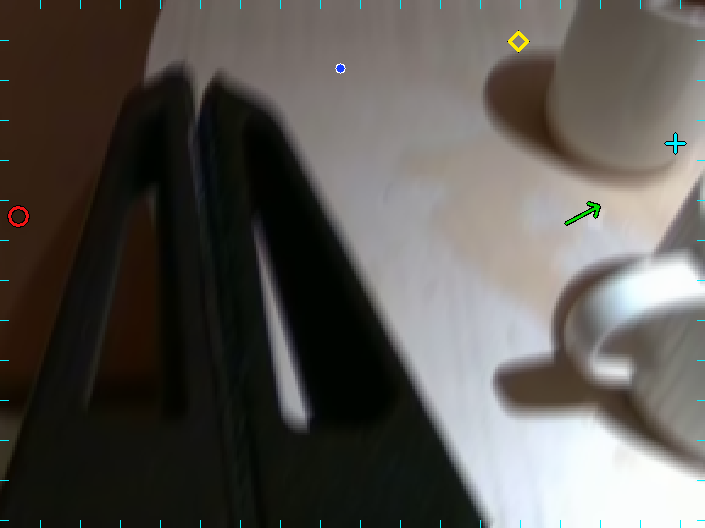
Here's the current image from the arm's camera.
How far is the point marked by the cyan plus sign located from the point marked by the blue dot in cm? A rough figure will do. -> 16 cm.
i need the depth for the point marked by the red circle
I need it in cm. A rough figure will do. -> 99 cm.
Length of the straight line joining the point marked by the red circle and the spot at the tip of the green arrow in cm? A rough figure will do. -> 65 cm.
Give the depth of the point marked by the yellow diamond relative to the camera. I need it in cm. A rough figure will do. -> 58 cm.
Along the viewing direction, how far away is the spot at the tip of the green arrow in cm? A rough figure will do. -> 51 cm.
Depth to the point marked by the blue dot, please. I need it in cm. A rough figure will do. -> 55 cm.
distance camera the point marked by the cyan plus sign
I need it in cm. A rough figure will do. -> 51 cm.
